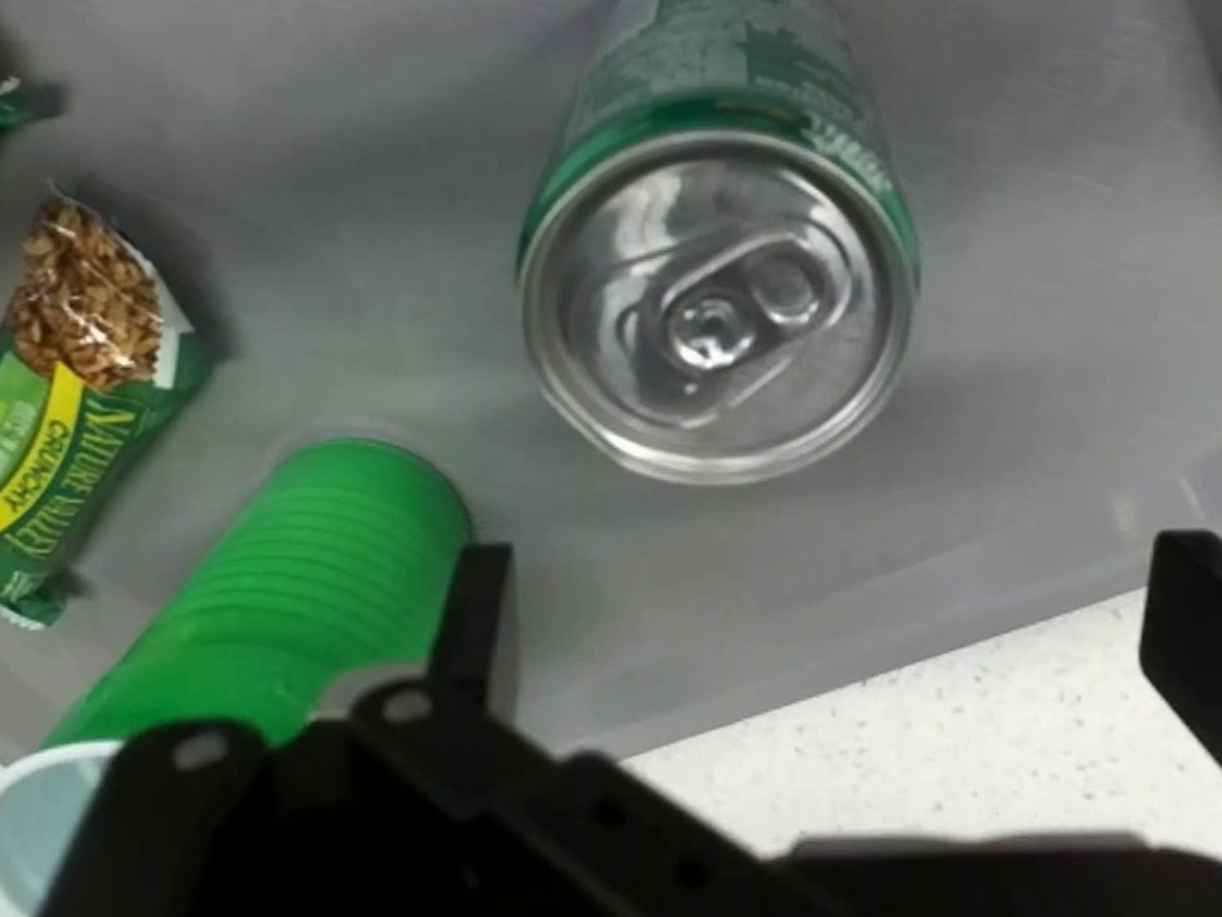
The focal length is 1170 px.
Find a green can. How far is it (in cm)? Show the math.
Position in the image: (718, 275)
Edge pixels: (521, 290), (890, 163)
Size in the image = √((890 - 521)² + (290 - 163)²) = 390 px
Actual size ≈ 5.2 cm
Distance = focal length × actual size / size in the image = 1170 × 5.2 / 390 = 15.6 cm
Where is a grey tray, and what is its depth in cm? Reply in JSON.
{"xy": [304, 45], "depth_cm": 25.0}
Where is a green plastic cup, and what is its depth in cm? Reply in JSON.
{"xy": [304, 604], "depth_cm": 24.3}
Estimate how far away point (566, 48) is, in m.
0.245
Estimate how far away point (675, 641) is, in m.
0.340
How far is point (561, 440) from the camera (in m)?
0.303
